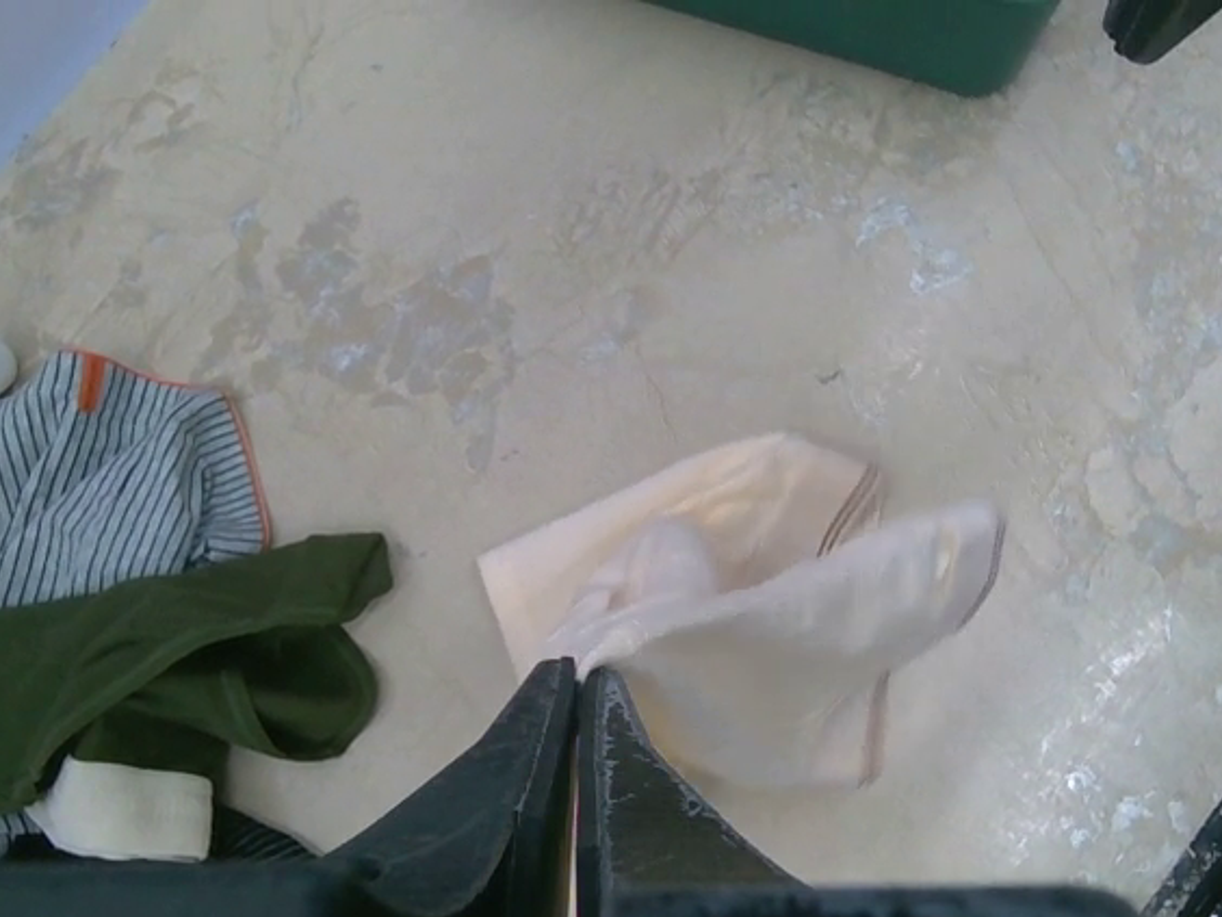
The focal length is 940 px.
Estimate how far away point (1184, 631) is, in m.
0.43
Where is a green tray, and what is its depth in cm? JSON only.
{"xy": [950, 44], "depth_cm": 44.2}
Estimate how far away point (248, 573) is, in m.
0.43
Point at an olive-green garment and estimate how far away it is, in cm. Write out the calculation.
Location: (159, 670)
Edge pixels: (133, 581), (165, 769)
Span in the image = √((165 - 133)² + (769 - 581)²) = 191 px
Actual span ≈ 8.5 cm
Depth = focal length · actual span / span in the image = 940 · 8.5 / 191 = 41.8 cm
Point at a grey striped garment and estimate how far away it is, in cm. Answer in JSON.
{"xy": [83, 488], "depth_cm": 45.5}
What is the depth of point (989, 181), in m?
0.47
